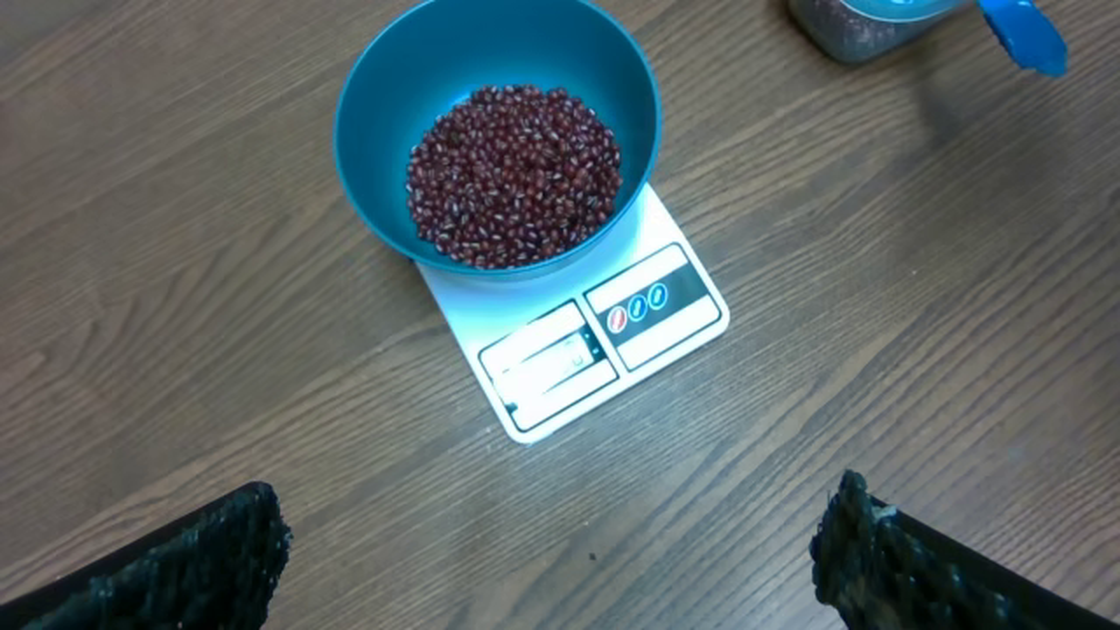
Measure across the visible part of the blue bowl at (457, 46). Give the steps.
Actual span ≈ 16.6 cm
Opposite edges: (335, 139), (658, 139)
Apparent span = 658 - 335 = 323 px
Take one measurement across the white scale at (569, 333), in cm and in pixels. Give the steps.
Actual span ≈ 15.2 cm
Opposite edges: (467, 360), (687, 241)
Apparent span = √((687 - 467)² + (360 - 241)²) = 250 px
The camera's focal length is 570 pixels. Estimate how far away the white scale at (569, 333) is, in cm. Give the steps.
Distance = focal length · actual span / apparent span = 570 · 15.2 / 250 = 34.7 cm
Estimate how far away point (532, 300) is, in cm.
34.6
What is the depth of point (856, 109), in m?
0.390
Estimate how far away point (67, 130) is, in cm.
42.2
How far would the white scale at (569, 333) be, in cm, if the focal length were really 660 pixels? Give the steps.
Distance = focal length · actual span / apparent span = 660 · 15.2 / 250 = 40.1 cm
